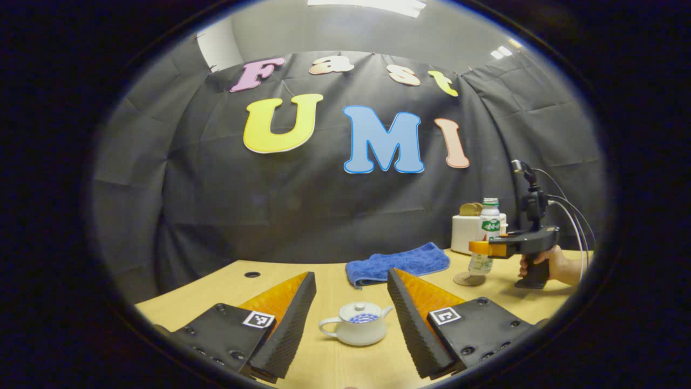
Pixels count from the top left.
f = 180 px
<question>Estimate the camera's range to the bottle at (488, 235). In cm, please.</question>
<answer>29.1 cm</answer>
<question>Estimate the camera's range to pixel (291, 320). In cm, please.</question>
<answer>6.9 cm</answer>
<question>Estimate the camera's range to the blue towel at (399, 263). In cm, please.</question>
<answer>50.5 cm</answer>
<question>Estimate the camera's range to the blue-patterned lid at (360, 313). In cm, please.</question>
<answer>19.9 cm</answer>
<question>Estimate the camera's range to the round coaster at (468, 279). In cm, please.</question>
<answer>34.0 cm</answer>
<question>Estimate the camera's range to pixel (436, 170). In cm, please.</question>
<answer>70.0 cm</answer>
